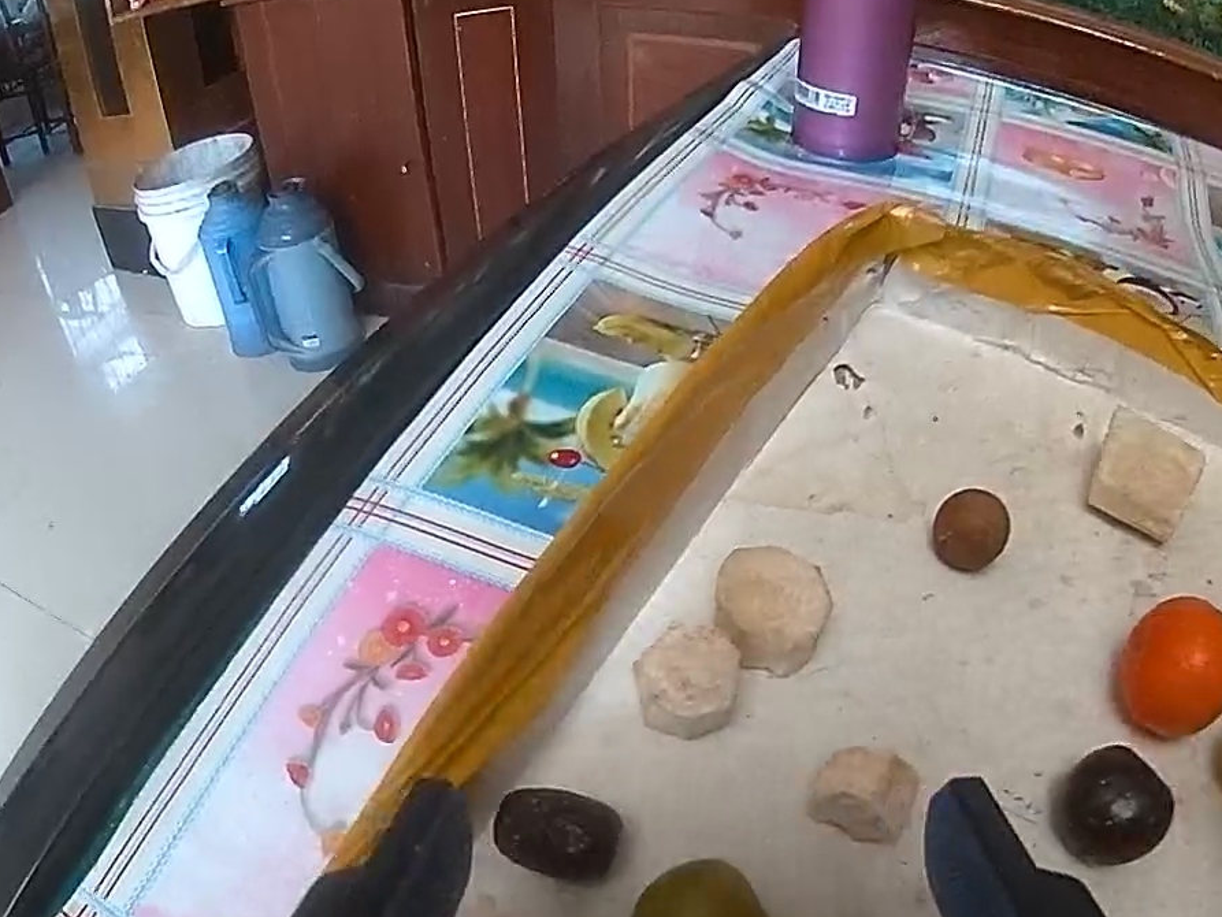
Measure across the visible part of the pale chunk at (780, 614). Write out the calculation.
Real span: about 2.7 cm
Endpoints: (715, 585), (820, 632)
Apparent span = sqrt((820 - 715)^2 + (632 - 585)^2) = 115 px
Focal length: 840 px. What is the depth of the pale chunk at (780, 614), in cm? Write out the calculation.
Distance = focal length * real span / apparent span = 840 * 2.7 / 115 = 19.7 cm
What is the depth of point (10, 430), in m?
1.424
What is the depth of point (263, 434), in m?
1.377
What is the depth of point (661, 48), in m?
1.174
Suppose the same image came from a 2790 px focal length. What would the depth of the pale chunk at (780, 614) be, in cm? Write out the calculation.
Distance = focal length * real span / apparent span = 2790 * 2.7 / 115 = 65.5 cm
